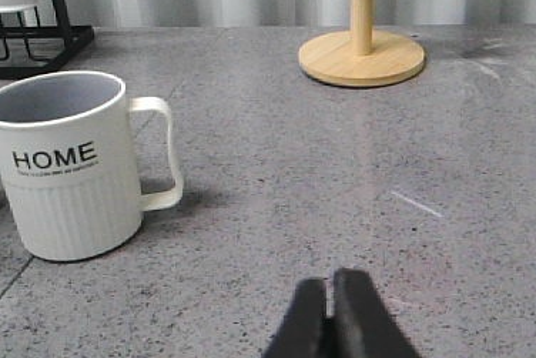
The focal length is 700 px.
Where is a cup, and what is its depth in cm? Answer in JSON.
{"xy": [67, 170], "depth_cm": 40.2}
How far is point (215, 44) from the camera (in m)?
0.779
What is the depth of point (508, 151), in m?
0.530
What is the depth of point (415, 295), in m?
0.387
